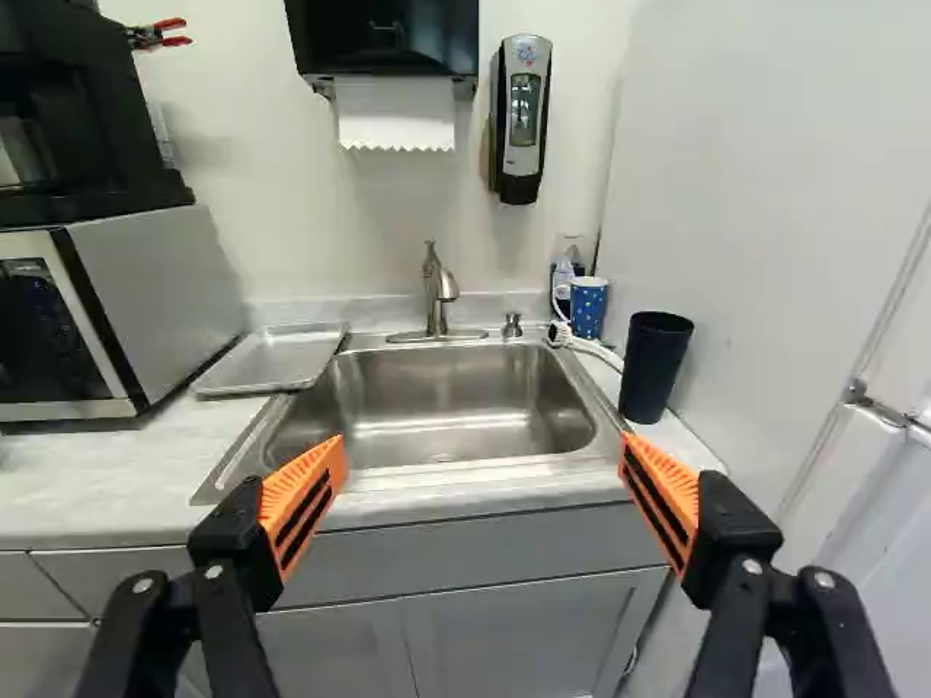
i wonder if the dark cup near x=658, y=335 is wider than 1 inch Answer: Yes
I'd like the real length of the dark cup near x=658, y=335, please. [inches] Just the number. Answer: 7.2
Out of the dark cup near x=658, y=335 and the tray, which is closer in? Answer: dark cup
